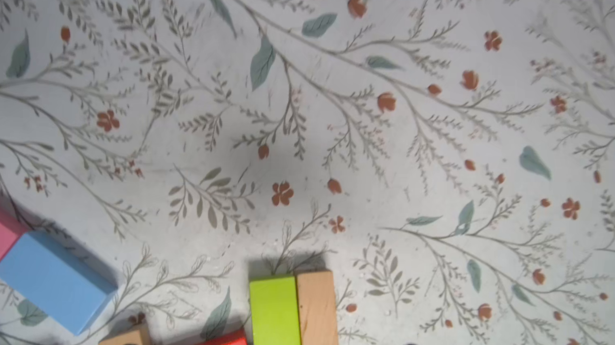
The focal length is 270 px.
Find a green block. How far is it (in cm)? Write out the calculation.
Location: (273, 292)
Endpoints: (252, 331), (299, 328)
Span in the image = √((299 − 252)² + (331 − 328)²) = 47 px
True span ≈ 3.0 cm
Distance = focal length × true span / span in the image = 270 × 3.0 / 47 = 17.2 cm
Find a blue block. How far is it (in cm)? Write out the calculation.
Location: (38, 267)
Endpoints: (12, 247), (99, 314)
Span in the image = √((99 − 12)² + (314 − 247)²) = 110 px
True span ≈ 6.2 cm
Distance = focal length × true span / span in the image = 270 × 6.2 / 110 = 15.2 cm
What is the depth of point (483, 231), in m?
0.209
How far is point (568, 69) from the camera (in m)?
0.228
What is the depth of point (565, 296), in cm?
21.2
